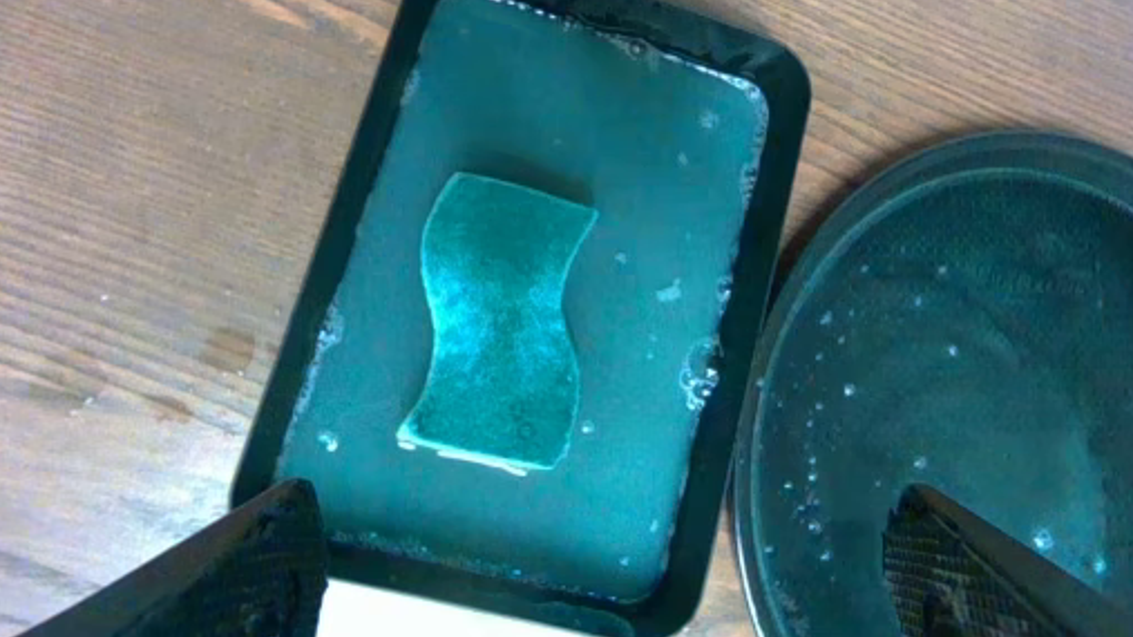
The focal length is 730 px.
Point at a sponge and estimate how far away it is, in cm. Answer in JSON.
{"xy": [494, 320], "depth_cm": 30.3}
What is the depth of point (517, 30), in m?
0.346
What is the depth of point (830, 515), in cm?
34.6
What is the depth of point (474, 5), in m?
0.341
